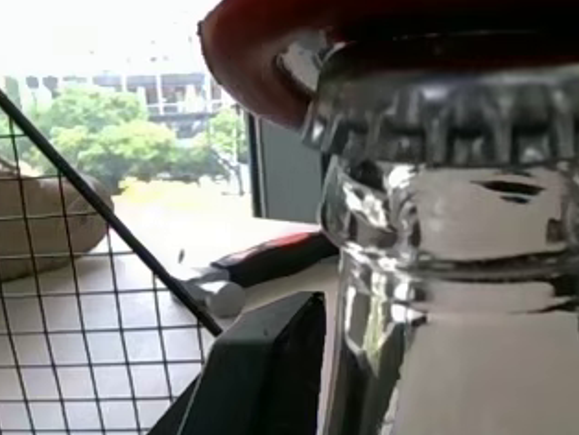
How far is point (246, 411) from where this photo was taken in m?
0.070

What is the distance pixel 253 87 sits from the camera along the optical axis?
0.075 metres

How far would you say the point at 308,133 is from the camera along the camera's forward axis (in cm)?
7.7

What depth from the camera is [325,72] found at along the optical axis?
7.2cm

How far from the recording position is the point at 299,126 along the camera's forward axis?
8.1 cm

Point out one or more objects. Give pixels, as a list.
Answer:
- crown cap (485,111)

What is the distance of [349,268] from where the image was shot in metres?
0.074

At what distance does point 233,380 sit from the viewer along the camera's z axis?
0.074 meters
